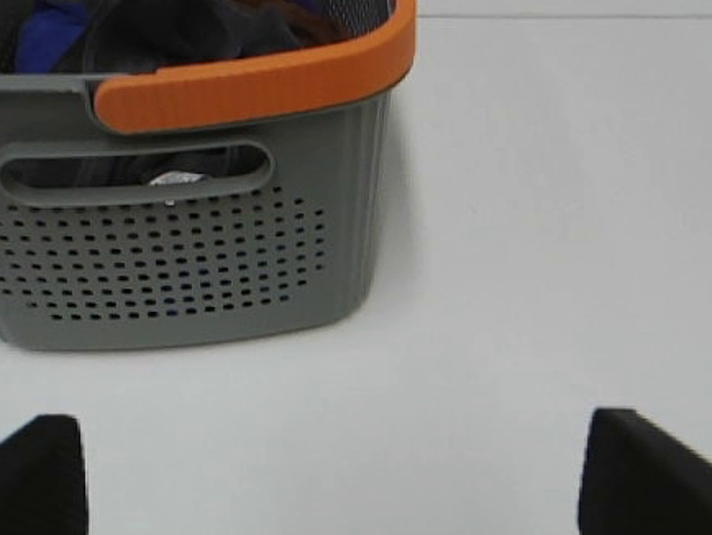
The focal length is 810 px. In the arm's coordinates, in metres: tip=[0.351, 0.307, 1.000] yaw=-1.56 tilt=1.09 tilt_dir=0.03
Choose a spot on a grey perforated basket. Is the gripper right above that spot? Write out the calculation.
Grey perforated basket: at (189, 243)
Spot straight below the gripper: below the image
Gap right in the image: about -0.072 m
Gap up in the image: about 0.218 m
Image right, in the arm's axes = (cos(yaw), sin(yaw)) = (cos(-1.56), sin(-1.56)) = (0.011, -1.000)
Image up, in the arm's axes = (-sin(yaw), cos(yaw)) = (1.000, 0.011)
Move = gap right * image right + gap up * image up = -0.072 * (0.011, -1.000) + 0.218 * (1.000, 0.011) = (0.217, 0.074) m
New position = tip + move = (0.351, 0.307) + (0.217, 0.074) = (0.568, 0.381) m
Distance to move = sqrt(0.217^2 + 0.074^2) = 0.229 m
Lined up (within 0.02 m)? 0.229 >= 0.02, so no
